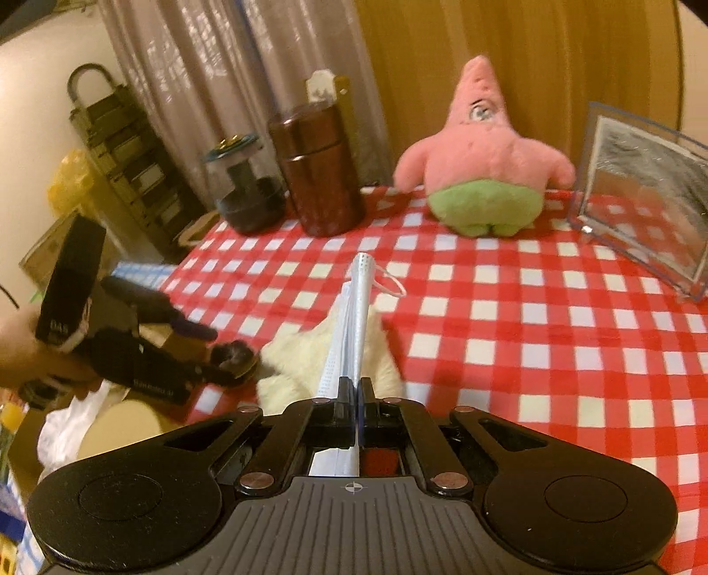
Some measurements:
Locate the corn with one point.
not in view
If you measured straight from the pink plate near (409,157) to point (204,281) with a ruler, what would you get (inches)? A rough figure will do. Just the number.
not in this picture
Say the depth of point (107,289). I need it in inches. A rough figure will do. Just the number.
9
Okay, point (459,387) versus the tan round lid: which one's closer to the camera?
tan round lid
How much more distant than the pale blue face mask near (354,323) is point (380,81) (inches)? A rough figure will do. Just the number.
11
